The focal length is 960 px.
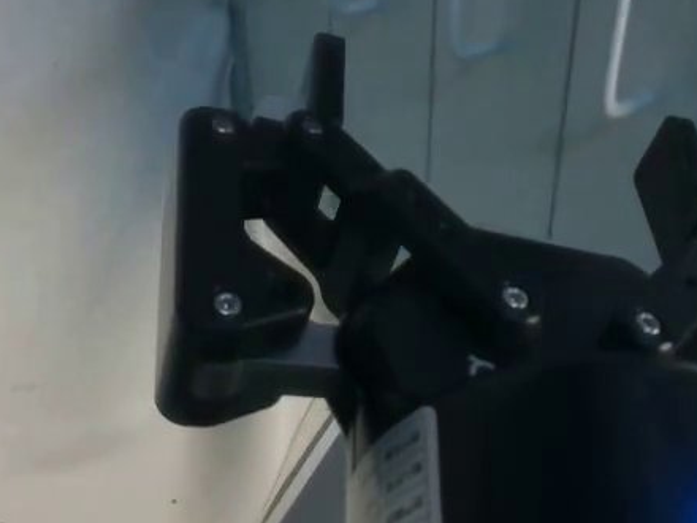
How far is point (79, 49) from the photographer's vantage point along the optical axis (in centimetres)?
49.9

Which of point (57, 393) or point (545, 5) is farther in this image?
point (57, 393)

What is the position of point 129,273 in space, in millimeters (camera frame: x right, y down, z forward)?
(-130, 7, 577)

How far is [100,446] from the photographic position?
2.061ft

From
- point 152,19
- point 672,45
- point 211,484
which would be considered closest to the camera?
point 672,45

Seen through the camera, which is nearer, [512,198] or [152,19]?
[512,198]

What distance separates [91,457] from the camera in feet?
2.060

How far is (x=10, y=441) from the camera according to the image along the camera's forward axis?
0.584 m

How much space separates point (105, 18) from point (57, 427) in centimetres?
25.3

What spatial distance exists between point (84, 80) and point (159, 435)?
258 millimetres

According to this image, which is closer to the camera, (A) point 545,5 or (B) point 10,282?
(A) point 545,5

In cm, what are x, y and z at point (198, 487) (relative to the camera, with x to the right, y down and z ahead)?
(-10.7, 16.2, 69.9)

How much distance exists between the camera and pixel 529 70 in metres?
0.377

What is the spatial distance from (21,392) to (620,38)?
404 mm

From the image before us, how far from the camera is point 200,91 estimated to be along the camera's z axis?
553mm

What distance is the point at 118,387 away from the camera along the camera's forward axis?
61.2 centimetres

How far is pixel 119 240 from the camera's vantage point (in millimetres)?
563

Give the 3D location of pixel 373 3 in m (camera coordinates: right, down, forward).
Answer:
(0.011, -0.118, 0.440)

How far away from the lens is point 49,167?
0.520 m

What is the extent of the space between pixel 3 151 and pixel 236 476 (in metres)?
0.313

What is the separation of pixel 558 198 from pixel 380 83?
116mm

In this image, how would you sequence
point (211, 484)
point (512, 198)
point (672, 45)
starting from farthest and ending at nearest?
point (211, 484)
point (512, 198)
point (672, 45)

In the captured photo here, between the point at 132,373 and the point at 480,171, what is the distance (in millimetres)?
295
